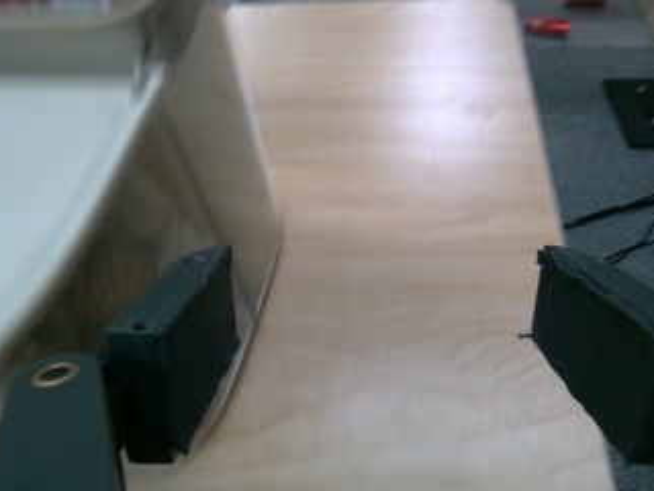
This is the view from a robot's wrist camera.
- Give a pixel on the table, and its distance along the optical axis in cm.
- <407, 134>, 27.3 cm
